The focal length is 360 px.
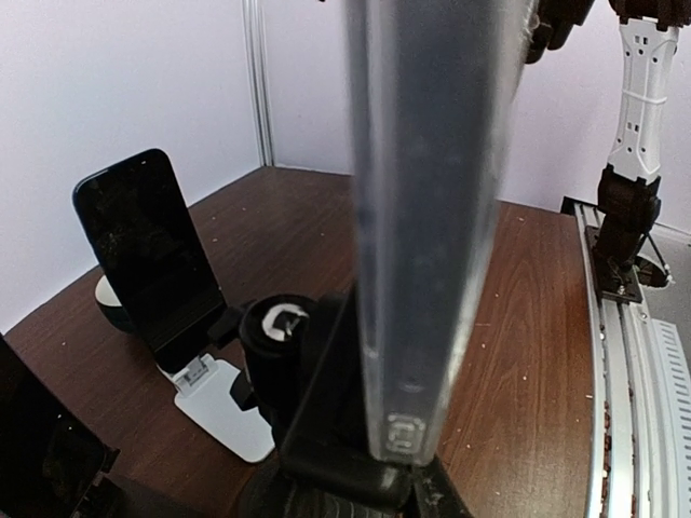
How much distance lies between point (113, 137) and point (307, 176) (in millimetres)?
407

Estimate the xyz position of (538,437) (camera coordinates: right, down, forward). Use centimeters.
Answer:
(15.3, 13.9, 25.4)

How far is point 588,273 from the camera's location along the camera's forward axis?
0.436 metres

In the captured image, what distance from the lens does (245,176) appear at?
787 millimetres

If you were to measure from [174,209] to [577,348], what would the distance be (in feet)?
1.296

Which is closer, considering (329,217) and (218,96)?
(329,217)

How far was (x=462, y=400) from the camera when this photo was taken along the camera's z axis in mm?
294

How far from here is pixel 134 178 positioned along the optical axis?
0.649ft

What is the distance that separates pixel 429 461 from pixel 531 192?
709mm

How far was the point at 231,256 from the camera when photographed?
1.656ft

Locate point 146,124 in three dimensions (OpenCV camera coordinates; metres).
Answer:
(-0.387, -0.270, 0.562)

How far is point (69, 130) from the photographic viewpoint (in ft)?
1.402

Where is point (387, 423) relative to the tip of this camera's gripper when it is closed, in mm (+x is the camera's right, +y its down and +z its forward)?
(4, -28, -37)

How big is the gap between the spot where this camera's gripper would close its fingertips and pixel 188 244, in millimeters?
202

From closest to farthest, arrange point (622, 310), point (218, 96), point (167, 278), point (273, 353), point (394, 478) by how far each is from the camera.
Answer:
point (394, 478) → point (273, 353) → point (167, 278) → point (622, 310) → point (218, 96)

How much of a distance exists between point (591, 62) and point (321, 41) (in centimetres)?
54.8

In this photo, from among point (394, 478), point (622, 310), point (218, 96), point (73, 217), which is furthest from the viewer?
point (218, 96)

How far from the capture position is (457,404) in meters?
0.292

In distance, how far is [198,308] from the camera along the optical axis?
251mm

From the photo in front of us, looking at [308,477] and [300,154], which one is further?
[300,154]

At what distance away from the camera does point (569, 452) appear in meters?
0.237

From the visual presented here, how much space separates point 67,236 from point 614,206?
80.9cm

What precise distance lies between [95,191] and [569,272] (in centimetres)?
52.7

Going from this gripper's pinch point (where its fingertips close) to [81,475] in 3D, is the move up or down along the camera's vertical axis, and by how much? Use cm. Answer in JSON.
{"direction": "down", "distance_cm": 5.8}

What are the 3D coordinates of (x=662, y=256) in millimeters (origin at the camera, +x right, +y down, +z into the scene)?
(513, -23, 457)

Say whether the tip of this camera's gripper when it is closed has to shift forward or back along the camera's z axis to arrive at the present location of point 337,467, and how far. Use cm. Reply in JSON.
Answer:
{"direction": "back", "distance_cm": 3.1}

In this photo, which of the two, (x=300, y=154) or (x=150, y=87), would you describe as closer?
(x=150, y=87)
